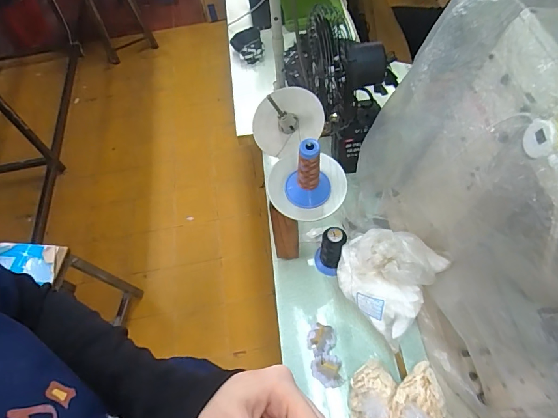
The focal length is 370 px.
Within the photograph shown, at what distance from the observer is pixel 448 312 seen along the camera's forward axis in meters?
0.571

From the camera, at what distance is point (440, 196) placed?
0.597m

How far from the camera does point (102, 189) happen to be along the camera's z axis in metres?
1.733

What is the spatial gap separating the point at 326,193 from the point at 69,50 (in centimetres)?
217.8

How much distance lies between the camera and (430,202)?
2.034ft

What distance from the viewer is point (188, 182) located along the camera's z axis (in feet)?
5.736

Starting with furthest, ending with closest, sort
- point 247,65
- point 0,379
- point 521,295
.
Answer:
point 247,65 → point 521,295 → point 0,379

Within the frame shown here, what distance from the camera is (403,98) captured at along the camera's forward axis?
61.5 cm

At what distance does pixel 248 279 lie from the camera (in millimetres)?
1506

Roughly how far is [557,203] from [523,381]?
286 mm

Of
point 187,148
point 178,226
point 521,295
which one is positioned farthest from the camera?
point 187,148

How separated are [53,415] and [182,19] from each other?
7.709ft

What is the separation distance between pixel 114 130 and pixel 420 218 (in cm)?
172.0

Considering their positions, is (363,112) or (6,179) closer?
(363,112)

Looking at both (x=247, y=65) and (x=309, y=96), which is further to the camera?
(x=247, y=65)

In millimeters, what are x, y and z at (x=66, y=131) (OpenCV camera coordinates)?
(-1050, -382, 1852)

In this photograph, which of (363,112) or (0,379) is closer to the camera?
(0,379)

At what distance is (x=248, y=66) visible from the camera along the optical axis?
3.319ft

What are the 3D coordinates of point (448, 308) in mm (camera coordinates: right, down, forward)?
(256, 151, 564)

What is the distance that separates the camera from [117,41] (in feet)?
6.762

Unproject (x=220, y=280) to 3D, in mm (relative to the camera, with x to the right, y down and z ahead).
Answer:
(-240, 291, 1525)

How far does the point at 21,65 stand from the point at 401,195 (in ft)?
7.663

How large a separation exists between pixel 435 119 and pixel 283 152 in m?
0.242
